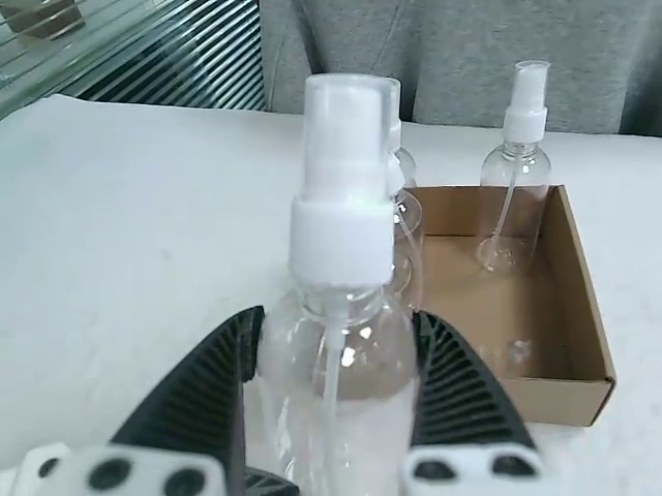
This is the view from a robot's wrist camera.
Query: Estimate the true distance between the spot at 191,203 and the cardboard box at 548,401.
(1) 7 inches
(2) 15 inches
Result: 2
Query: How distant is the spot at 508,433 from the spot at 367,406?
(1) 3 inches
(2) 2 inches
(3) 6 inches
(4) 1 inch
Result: 2
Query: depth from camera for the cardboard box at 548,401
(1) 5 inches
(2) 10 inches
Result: 2
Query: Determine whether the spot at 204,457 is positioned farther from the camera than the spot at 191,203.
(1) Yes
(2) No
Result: 2
